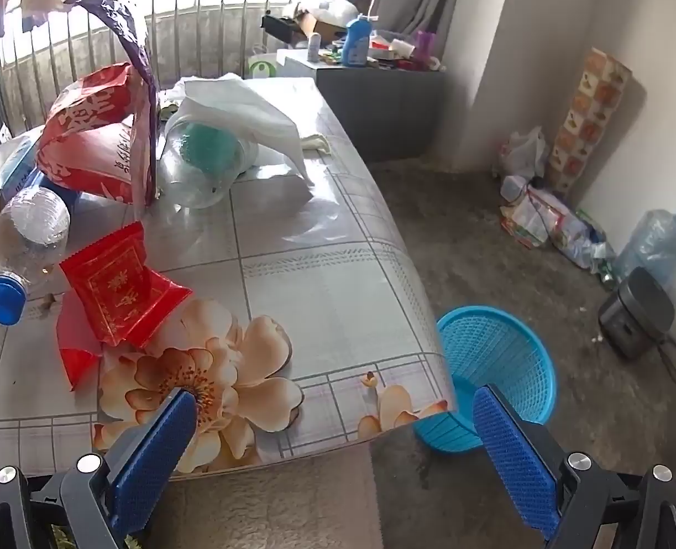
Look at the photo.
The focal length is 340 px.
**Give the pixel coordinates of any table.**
(328, 277)

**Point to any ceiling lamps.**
I can't tell, because I don't see any ceiling lamps.

